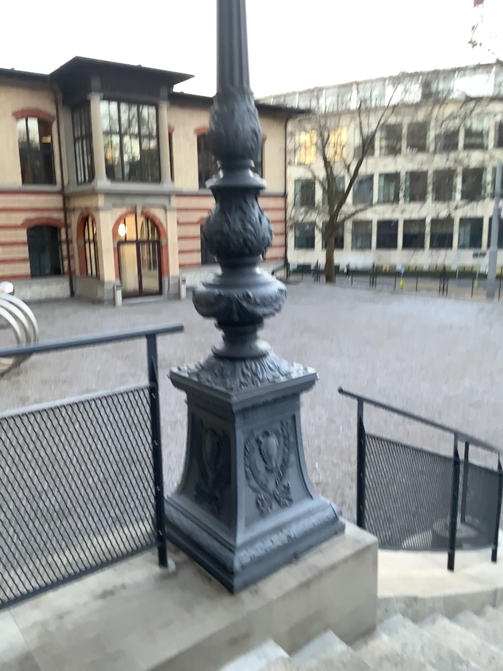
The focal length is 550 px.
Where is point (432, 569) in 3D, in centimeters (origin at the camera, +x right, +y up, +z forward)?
(114, -151, 348)

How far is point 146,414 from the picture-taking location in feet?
7.03

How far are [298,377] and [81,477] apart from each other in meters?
0.92

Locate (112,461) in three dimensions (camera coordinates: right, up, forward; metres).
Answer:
(-0.52, -0.50, 2.09)

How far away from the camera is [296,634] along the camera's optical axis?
88.2 inches

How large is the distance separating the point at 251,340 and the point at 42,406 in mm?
832

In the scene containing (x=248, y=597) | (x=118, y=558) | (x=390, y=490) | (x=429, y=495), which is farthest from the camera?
(x=429, y=495)

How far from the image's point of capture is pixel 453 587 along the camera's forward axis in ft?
11.0

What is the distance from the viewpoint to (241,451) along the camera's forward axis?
2.24 metres

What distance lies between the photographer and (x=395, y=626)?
268 cm

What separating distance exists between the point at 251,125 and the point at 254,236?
421 millimetres

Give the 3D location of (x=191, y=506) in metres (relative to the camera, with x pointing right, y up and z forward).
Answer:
(-0.25, -0.77, 2.39)

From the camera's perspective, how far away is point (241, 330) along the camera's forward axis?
2207 millimetres

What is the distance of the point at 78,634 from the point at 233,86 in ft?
6.71

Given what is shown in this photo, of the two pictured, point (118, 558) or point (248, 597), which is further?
point (118, 558)

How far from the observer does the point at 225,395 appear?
2.12m

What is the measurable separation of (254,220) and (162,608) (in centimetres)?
150

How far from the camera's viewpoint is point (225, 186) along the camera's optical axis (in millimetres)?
2125

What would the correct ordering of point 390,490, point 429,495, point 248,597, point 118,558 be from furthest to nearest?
point 429,495
point 390,490
point 118,558
point 248,597

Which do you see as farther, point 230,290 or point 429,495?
point 429,495

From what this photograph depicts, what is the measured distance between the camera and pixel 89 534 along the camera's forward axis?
6.86 ft

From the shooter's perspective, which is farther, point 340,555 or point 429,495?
point 429,495

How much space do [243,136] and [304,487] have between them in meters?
1.51
